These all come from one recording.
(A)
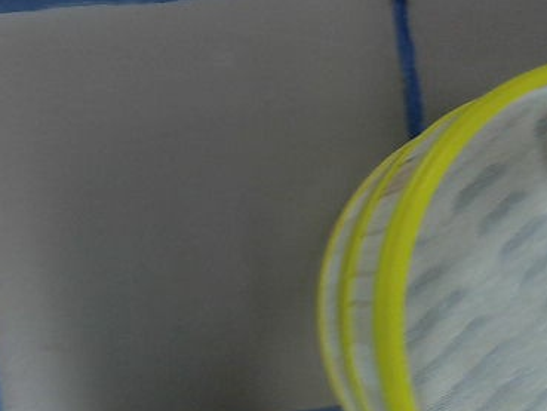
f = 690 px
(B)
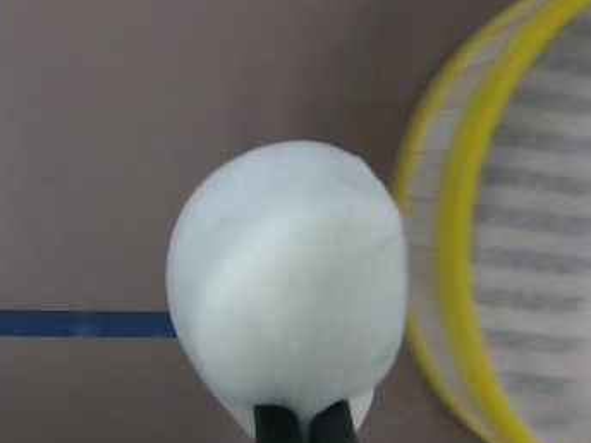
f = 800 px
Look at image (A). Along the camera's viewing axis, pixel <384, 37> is 40.2 cm out.
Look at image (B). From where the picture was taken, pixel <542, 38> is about 27.2 cm away.
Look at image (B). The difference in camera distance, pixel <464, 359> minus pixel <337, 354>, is 10.8 cm.
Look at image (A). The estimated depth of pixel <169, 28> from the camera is 39.4 cm.
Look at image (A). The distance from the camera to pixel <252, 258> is 39.0 cm.
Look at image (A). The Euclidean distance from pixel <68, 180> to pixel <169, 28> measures 10.2 cm.
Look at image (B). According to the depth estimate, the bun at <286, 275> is 17.4 cm from the camera.
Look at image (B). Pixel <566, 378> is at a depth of 33.0 cm.
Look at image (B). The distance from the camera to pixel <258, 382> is 17.2 cm.
